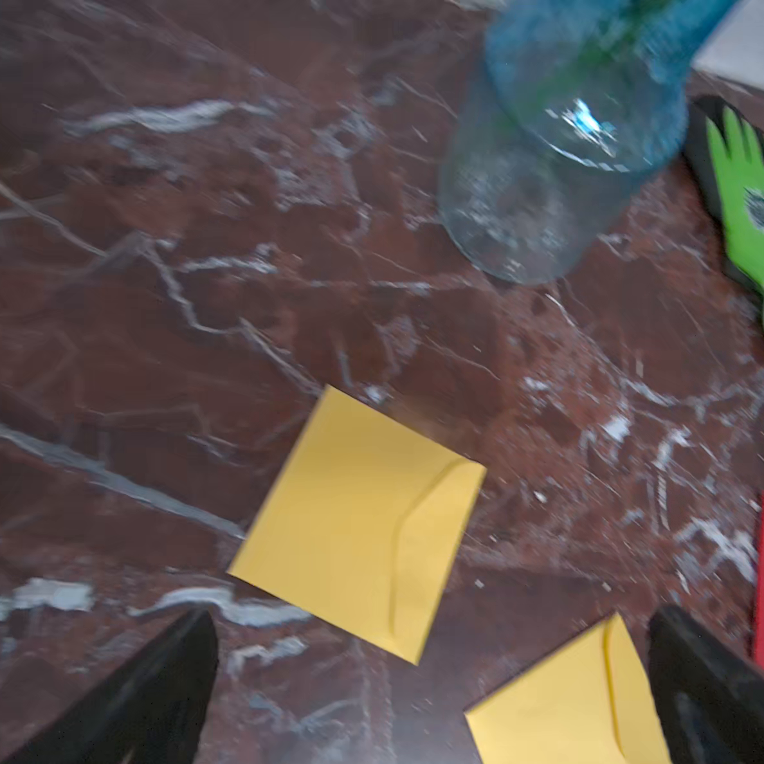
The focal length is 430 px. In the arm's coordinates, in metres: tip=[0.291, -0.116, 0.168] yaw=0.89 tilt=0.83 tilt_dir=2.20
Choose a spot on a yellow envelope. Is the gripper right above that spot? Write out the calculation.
Yellow envelope: at (350, 545)
Going straight down, the gripper lands at: (355, 576)
Offset right in the picture ~ -0.003 m
Offset up in the picture ~ 0.015 m
Picture right, in the arm's axes = (cos(yaw), sin(yaw)) = (cos(0.89), sin(0.89)) = (0.629, 0.777)
Picture up, in the arm's axes = (-sin(yaw), cos(yaw)) = (-0.777, 0.629)
Move = offset right * picture right + offset up * picture up = -0.003 * (0.629, 0.777) + 0.015 * (-0.777, 0.629) = (-0.014, 0.007) m
Target = tip + move = (0.291, -0.116) + (-0.014, 0.007) = (0.277, -0.109) m
Distance to move = sqrt((-0.014)**2 + 0.007**2) = 0.016 m
Lined up (within 0.02 m)? 0.016 < 0.02, so yes
